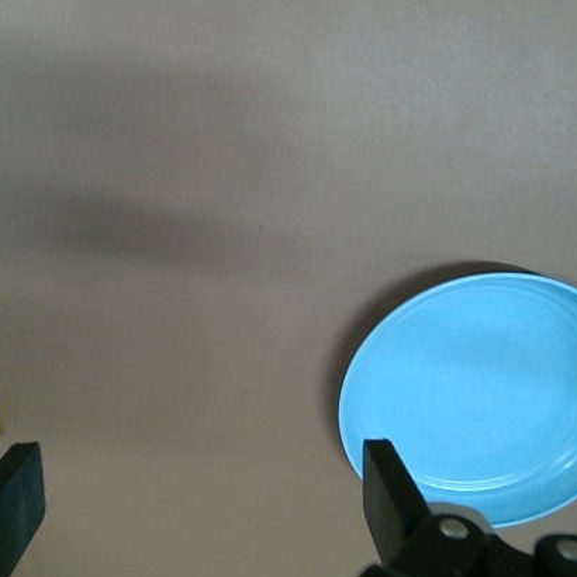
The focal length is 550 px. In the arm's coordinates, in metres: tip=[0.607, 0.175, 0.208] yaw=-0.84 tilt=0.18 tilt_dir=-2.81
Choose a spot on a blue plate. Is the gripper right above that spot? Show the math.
Blue plate: pixel (497, 380)
Spot straight below the gripper: (242, 251)
Offset right in the picture ≈ 0.178 m
Offset up in the picture ≈ -0.092 m
Picture right, in the arm's axes = (cos(yaw), sin(yaw)) = (cos(-0.84), sin(-0.84)) = (0.667, -0.745)
Picture up, in the arm's axes = (-sin(yaw), cos(yaw)) = (0.745, 0.667)
Move = offset right × picture right + offset up × picture up = 0.178 × (0.667, -0.745) + (-0.092) × (0.745, 0.667) = (0.050, -0.194) m
New position = tip + move = (0.607, 0.175) + (0.050, -0.194) = (0.657, -0.019) m
Length of the move = √(0.050² + (-0.194)²) = 0.200 m
Lined up (within 0.02 m)? 0.200 ≥ 0.02, so no
